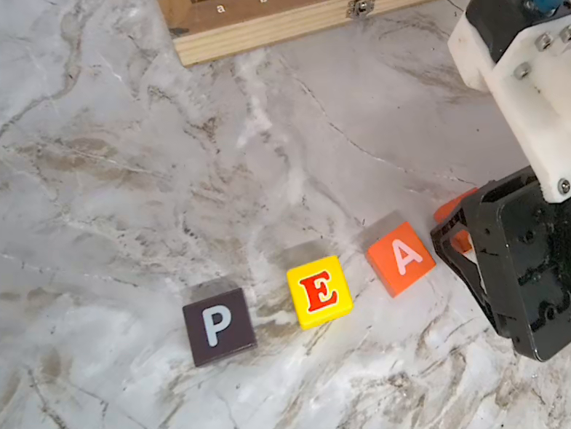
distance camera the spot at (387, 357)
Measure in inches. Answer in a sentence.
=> The spot at (387, 357) lies at roughly 10.7 inches from the camera.
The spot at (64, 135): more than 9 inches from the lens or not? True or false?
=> true
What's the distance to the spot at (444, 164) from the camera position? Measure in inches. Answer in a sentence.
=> The spot at (444, 164) appears at a camera distance of 11.9 inches.
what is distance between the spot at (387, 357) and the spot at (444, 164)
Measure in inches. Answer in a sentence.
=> The distance of the spot at (387, 357) from the spot at (444, 164) is about 4.6 inches.
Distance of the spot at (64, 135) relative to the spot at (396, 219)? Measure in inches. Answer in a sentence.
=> The vector from the spot at (396, 219) to the spot at (64, 135) has a length of 7.6 inches.
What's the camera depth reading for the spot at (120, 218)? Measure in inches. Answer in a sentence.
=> Measured from the camera, the spot at (120, 218) is 11.8 inches away.
